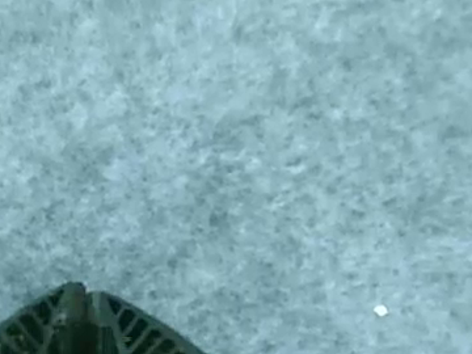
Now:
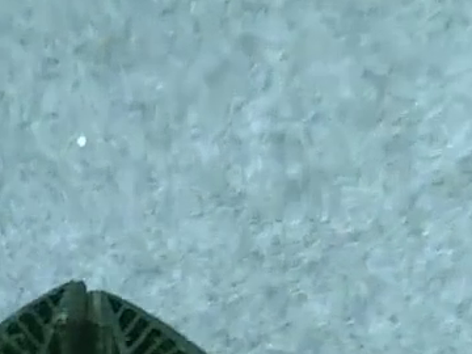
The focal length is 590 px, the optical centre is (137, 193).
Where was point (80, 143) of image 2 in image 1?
[373, 313]
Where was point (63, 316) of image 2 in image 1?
on the gripper
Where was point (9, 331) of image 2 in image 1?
on the gripper
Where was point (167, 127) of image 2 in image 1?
out of view
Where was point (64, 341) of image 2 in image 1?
on the gripper
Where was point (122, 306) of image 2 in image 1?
on the gripper
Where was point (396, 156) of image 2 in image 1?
out of view
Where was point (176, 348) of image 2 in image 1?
on the gripper
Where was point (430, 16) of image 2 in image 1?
out of view
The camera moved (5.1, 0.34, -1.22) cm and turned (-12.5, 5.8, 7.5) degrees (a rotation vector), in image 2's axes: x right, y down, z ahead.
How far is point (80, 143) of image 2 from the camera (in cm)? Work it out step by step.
In image 1: (373, 313)
Lens distortion: small
Without the rotation = (373, 313) rotated by (12.5, -5.8, -7.5) degrees = (308, 155)
Parallax in x = 308 - 80 = 228 px
Pixels from centre = 308 - 137 = 171 px
Depth = (focal length × move right - pixels from centre × move ahead) / parallax = (590 × 5.1 - 171 × (-1.22)) / 228 = (3009 - (-208.62)) / 228 = 3217.62 / 228 = 14.1 cm
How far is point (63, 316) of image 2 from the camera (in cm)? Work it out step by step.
In image 1: it moves with the camera, so can't triangulate
Depth ≈ 10.9 cm
